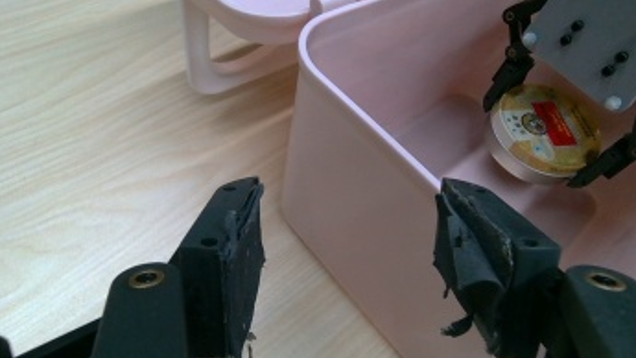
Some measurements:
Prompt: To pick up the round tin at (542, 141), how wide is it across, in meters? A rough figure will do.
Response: Close to 0.07 m.

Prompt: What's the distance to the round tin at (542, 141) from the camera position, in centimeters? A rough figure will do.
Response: 25 cm, roughly.

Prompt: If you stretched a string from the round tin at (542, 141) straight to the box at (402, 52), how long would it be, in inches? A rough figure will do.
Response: Around 4 in.

